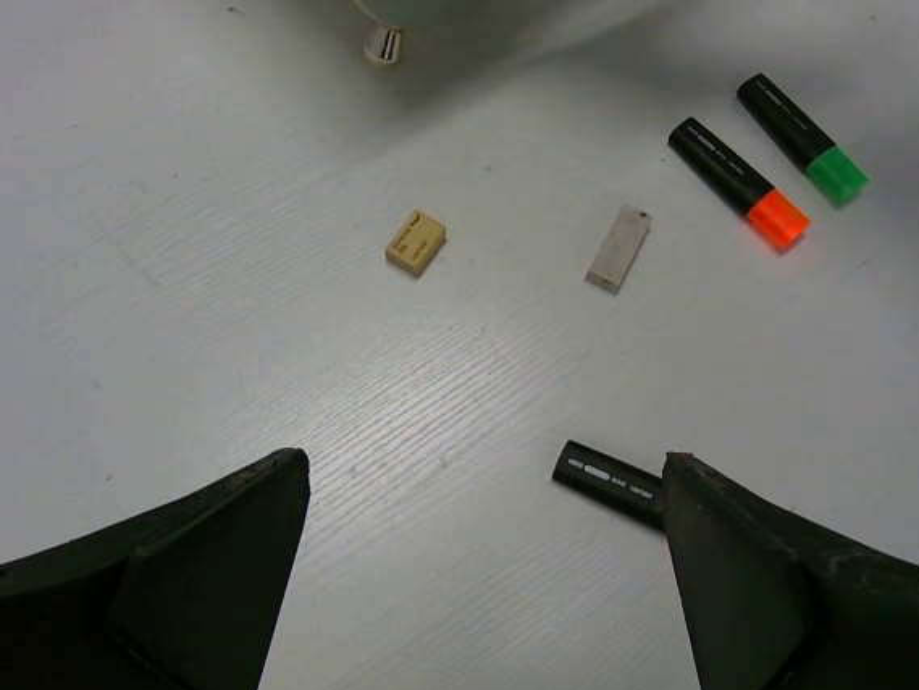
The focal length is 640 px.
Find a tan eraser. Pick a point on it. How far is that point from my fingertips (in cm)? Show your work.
Where the fingertips would meet: at (481, 465), depth ≈ 14.9 cm
Tan eraser: at (417, 241), depth ≈ 36.7 cm
Ahead = object depth − fingertip depth = 36.7 − 14.9 = 21.8 cm
Right of the fingertips ≈ -4.5 cm
Down from the fingertips ≈ -10.5 cm
Straight-line distance = √(ahead² + right² + down²) = √(21.8² + (-4.5)² + (-10.5)²) = 24.6 cm
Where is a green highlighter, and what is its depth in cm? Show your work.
Position in the image: (787, 125)
Opposite edges: (744, 84), (855, 194)
Apparent span = √((855 − 744)² + (194 − 84)²) = 156 px
Physical span ≈ 10.5 cm
Depth = focal length × physical span / apparent span = 640 × 10.5 / 156 = 43.1 cm
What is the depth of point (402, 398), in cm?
35.3
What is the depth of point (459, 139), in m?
0.402
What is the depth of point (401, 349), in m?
0.360
